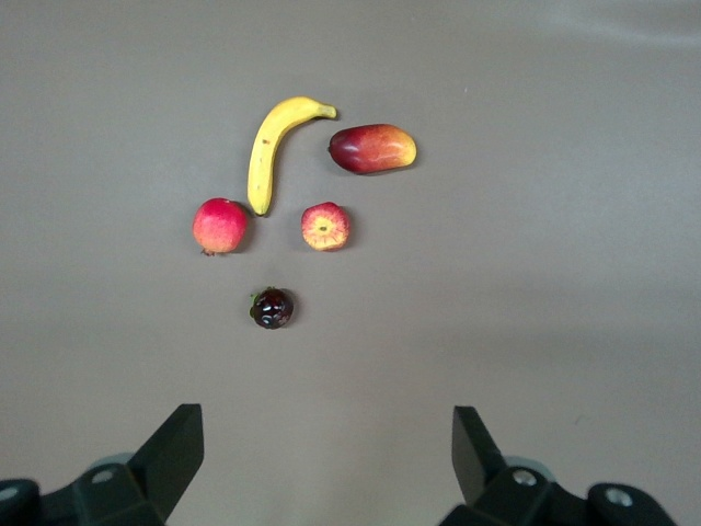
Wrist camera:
wrist-cam gripper alignment to the small red apple seen at (324,219): Left: 3.1 centimeters, then up: 9.1 centimeters
the small red apple seen at (324,219) forward separation from the fingertips along the gripper's pointing direction: 42.9 centimeters
